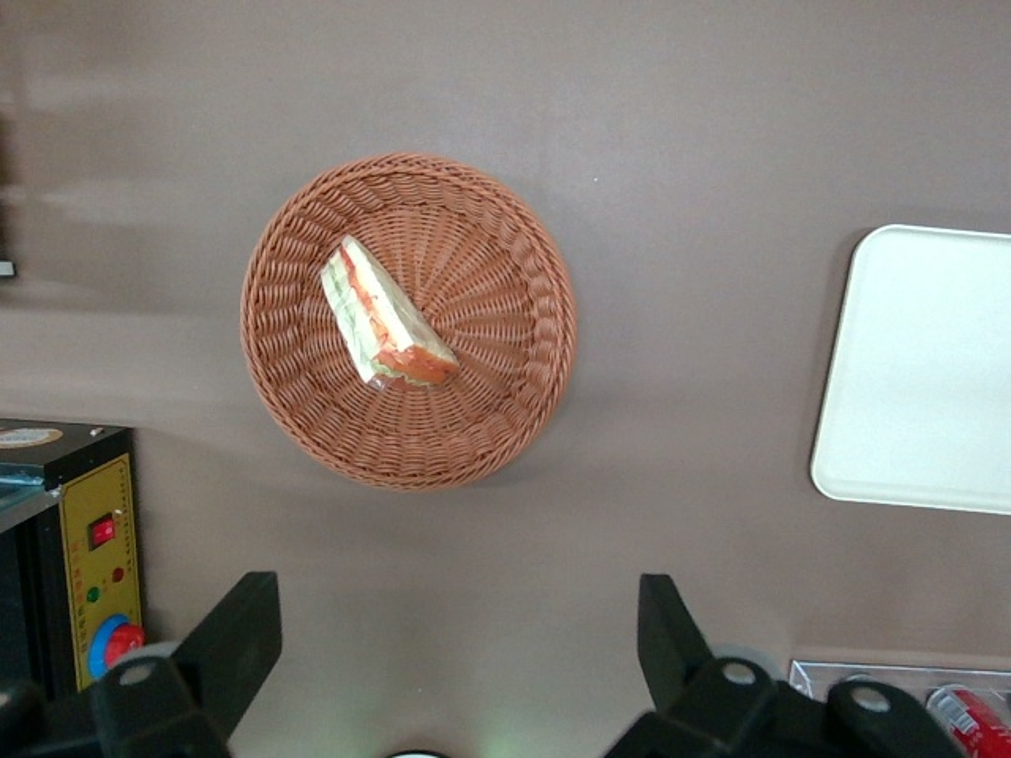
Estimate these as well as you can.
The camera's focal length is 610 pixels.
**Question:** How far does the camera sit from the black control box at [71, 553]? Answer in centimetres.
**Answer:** 53.4 cm.

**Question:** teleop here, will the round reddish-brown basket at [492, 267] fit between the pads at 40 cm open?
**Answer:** yep

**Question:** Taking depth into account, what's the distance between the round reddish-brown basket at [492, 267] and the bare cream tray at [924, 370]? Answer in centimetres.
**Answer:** About 42.5 cm, straight-line.

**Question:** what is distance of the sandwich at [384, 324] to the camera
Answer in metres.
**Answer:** About 0.472 m.

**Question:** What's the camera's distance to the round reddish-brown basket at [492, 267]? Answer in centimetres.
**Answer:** It's 55.8 cm away.

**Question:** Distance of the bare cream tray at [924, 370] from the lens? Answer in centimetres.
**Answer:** 58.3 cm.

